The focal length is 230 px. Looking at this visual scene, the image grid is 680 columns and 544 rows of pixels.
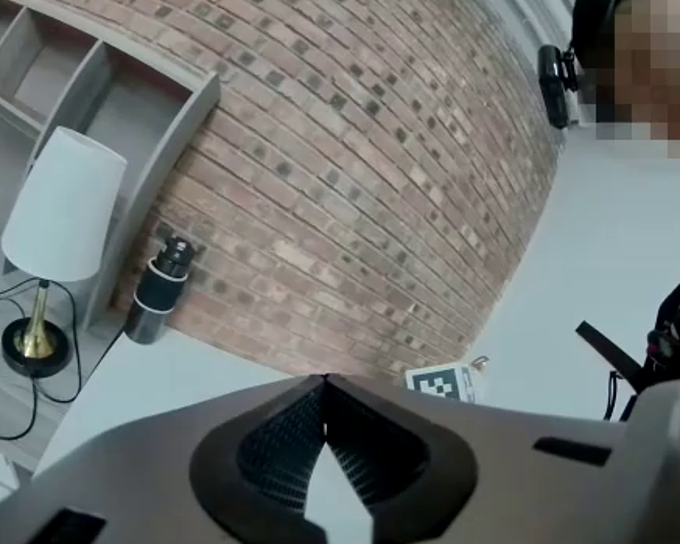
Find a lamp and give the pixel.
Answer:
[61,205]

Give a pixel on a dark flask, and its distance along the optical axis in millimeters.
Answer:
(154, 288), 396 millimeters

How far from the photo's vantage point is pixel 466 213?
826 millimetres

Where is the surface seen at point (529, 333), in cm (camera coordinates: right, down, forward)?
(87.6, 28.7, 92.0)

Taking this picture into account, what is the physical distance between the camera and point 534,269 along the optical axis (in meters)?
1.017

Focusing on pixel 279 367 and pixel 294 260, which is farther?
pixel 279 367

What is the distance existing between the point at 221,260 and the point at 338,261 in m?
0.321

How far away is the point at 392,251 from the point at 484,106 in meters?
0.705

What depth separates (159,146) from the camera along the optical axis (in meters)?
0.319

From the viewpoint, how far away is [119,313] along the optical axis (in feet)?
1.503

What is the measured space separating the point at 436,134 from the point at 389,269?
18.81 inches

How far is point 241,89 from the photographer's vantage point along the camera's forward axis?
0.446 m

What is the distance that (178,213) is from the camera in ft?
1.574

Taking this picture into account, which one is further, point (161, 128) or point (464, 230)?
point (464, 230)

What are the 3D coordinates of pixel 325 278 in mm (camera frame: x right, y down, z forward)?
(-41, 20, 681)

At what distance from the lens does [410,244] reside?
2.499 feet

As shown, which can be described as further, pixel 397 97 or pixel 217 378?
pixel 397 97

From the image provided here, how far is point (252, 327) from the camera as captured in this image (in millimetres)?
638

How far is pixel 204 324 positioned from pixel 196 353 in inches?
3.32
